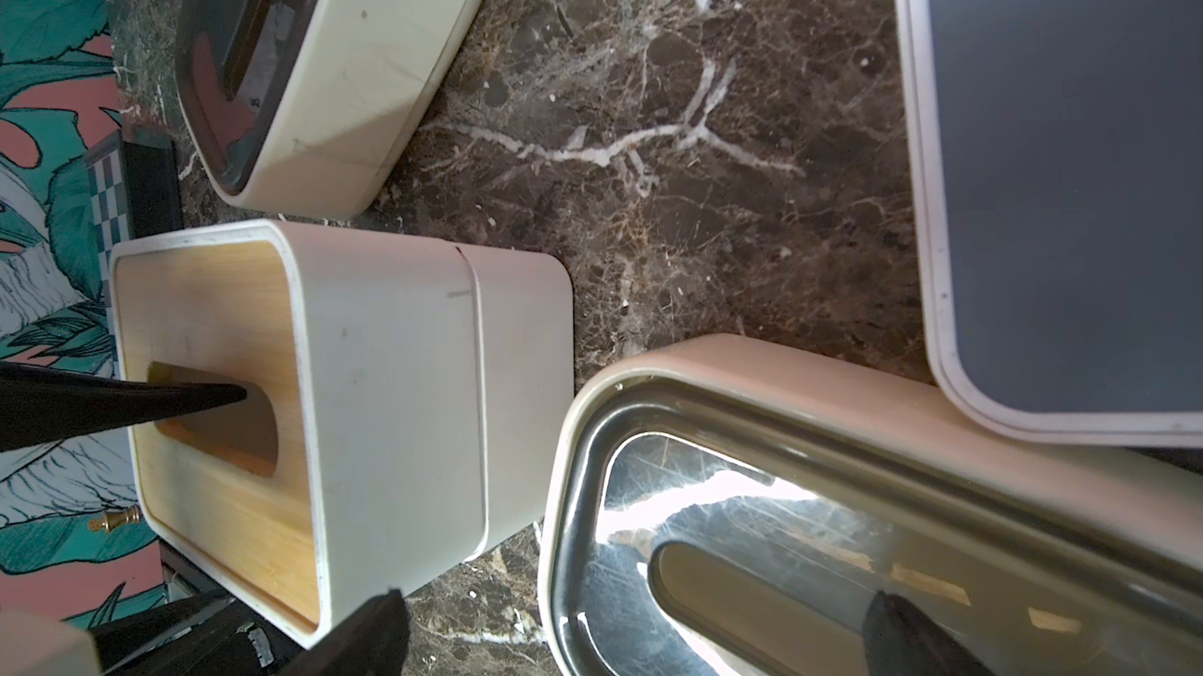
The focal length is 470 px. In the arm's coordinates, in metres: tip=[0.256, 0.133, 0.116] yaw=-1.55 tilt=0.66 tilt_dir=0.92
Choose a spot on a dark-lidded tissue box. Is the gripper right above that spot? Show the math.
Dark-lidded tissue box: at (802, 500)
Spot straight below the gripper: (709, 538)
Error right in the picture ≈ 0.024 m
Error up in the picture ≈ 0.014 m
Picture right, in the arm's axes = (cos(yaw), sin(yaw)) = (cos(-1.55), sin(-1.55)) = (0.021, -1.000)
Picture up, in the arm's axes = (-sin(yaw), cos(yaw)) = (1.000, 0.021)
Move = error right × picture right + error up × picture up = 0.024 × (0.021, -1.000) + 0.014 × (1.000, 0.021) = (0.015, -0.024) m
New position = tip + move = (0.256, 0.133) + (0.015, -0.024) = (0.271, 0.109) m
Length of the move = √(0.015² + (-0.024)²) = 0.028 m
Lined up (within 0.02 m)? 0.028 ≥ 0.02, so no
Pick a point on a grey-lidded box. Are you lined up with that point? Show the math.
Grey-lidded box: at (1127, 174)
Spot straight below the gripper: (709, 538)
Error right in the picture ≈ 0.078 m
Error up in the picture ≈ 0.081 m
Picture right, in the arm's axes = (cos(yaw), sin(yaw)) = (cos(-1.55), sin(-1.55)) = (0.021, -1.000)
Picture up, in the arm's axes = (-sin(yaw), cos(yaw)) = (1.000, 0.021)
Move = error right × picture right + error up × picture up = 0.078 × (0.021, -1.000) + 0.081 × (1.000, 0.021) = (0.083, -0.076) m
New position = tip + move = (0.256, 0.133) + (0.083, -0.076) = (0.339, 0.057) m
Length of the move = √(0.083² + (-0.076)²) = 0.113 m
Lined up (within 0.02 m)? 0.113 ≥ 0.02, so no
